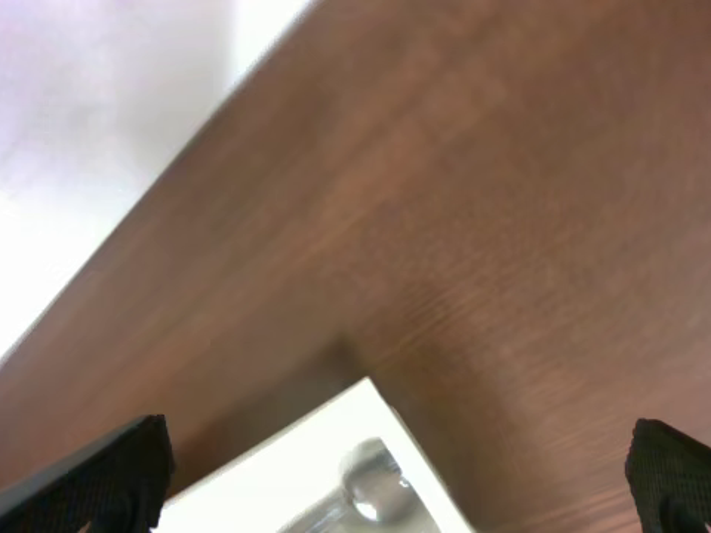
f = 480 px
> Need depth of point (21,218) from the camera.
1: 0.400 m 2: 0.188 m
1
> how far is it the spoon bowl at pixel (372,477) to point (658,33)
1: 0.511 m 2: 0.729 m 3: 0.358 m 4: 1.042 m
3
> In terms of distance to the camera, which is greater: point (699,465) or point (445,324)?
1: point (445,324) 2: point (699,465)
1
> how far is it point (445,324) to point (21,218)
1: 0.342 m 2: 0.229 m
1
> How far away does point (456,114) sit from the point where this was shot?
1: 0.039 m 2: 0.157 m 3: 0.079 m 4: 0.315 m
4
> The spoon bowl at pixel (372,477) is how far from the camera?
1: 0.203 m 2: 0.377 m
2
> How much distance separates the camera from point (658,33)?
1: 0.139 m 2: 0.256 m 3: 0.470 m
2
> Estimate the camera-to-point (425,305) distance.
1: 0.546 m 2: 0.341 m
2
